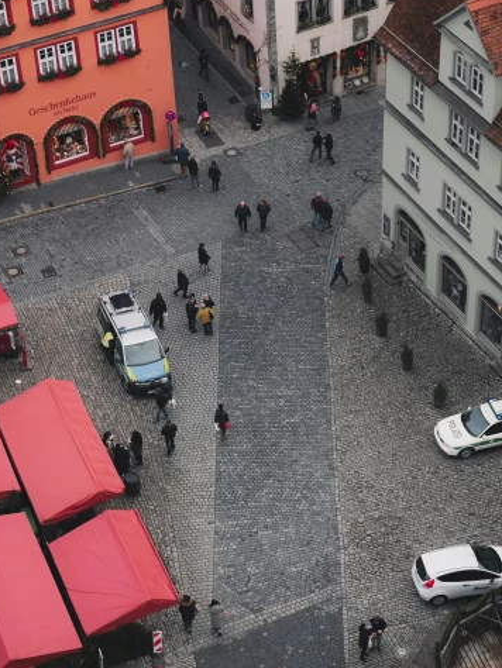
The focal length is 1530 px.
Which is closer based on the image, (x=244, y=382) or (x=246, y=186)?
(x=244, y=382)

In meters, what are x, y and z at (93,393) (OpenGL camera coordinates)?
(-5.97, -2.27, -58.36)

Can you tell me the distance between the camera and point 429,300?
6243 centimetres

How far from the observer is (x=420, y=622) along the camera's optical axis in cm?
4947

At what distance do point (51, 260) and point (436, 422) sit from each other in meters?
18.6

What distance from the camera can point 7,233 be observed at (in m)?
66.6

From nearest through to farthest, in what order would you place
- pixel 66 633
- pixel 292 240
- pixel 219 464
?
pixel 66 633 < pixel 219 464 < pixel 292 240

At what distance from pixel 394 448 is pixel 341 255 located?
1191 centimetres

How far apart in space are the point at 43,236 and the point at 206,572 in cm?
2087

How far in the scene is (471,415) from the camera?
55.2 m

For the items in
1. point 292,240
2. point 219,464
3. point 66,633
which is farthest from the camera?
point 292,240

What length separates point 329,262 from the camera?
64535 mm

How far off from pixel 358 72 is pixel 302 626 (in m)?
34.7

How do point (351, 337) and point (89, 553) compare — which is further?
point (351, 337)

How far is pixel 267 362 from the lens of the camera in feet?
195

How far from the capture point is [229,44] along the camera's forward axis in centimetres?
7704

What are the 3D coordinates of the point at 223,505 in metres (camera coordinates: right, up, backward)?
(-0.96, -5.96, -53.65)

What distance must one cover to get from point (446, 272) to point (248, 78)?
20.0m

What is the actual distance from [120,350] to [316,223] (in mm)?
12479

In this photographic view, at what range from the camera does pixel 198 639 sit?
161ft

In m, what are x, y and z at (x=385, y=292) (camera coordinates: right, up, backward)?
(5.55, 1.71, -63.02)

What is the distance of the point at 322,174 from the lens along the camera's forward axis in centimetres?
6966

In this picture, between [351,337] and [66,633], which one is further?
[351,337]
